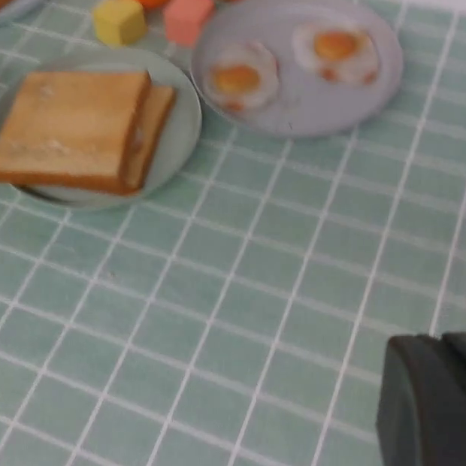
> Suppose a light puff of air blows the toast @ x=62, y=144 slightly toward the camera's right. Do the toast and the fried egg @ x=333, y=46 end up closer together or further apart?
Closer together
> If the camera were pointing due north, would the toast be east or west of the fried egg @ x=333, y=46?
West
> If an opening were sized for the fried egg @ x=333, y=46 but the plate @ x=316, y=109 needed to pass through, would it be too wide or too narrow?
Too narrow
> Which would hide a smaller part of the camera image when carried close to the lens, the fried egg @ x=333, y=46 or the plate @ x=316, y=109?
The fried egg
